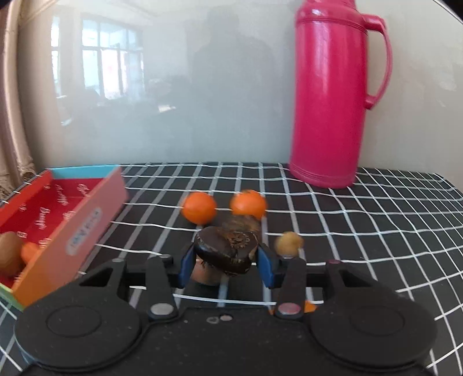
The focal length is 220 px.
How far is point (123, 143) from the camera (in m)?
0.466
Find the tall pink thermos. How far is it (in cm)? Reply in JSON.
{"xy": [332, 95], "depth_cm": 27.1}
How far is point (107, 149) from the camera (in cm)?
47.7
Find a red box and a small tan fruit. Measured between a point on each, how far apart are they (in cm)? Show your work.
Red box: at (84, 228), depth ≈ 19.9 cm
Small tan fruit: at (288, 243), depth ≈ 19.8 cm
Difference in the image plane ≈ 21.7 cm
Depth difference = 19.9 − 19.8 = 0.1 cm
Total distance = √(difference in the image plane² + depth difference²) = √(21.7² + 0.1²) = 21.7 cm
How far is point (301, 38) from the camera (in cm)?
25.8
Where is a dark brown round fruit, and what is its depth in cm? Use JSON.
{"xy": [226, 248], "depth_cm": 12.0}
